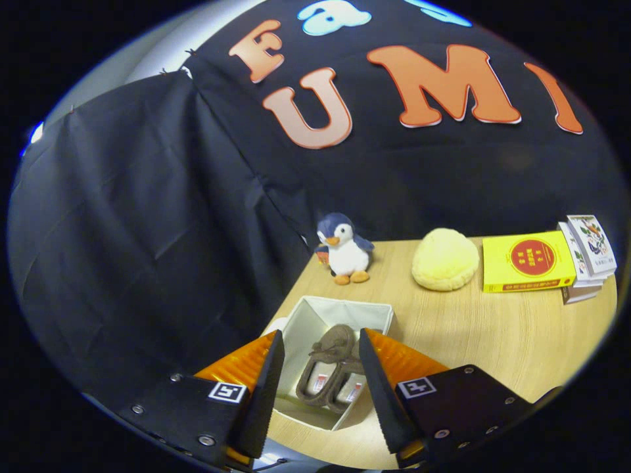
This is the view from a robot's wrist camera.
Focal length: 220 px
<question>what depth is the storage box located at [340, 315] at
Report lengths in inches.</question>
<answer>15.2</answer>
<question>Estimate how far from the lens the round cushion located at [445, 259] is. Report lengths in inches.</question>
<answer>15.7</answer>
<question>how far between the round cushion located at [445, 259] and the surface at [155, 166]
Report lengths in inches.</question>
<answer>39.8</answer>
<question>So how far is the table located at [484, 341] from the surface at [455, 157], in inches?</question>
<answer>20.7</answer>
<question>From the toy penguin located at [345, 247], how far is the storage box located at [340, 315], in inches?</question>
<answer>8.9</answer>
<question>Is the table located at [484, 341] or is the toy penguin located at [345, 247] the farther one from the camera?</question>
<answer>toy penguin</answer>
